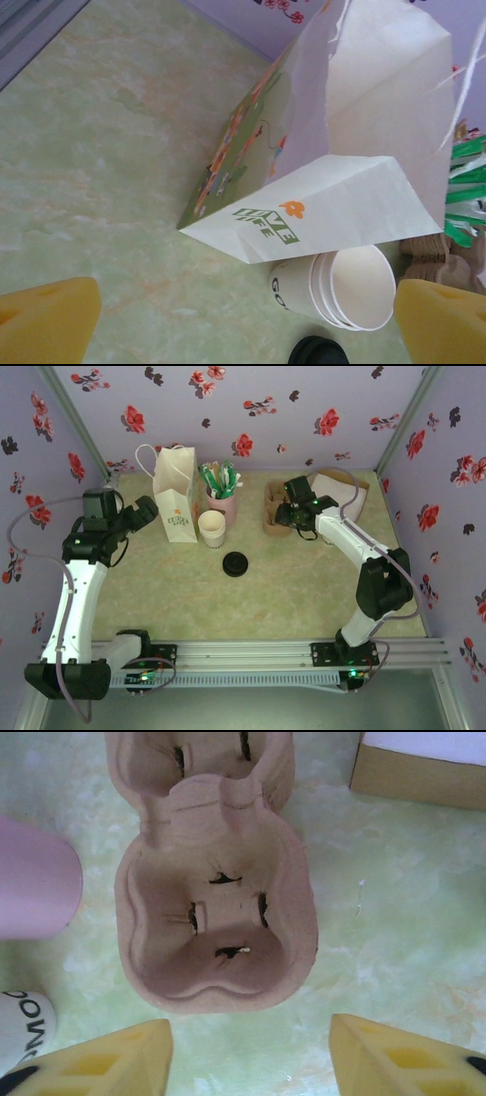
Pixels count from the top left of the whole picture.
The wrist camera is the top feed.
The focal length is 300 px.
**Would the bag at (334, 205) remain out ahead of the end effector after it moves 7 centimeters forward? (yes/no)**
Yes

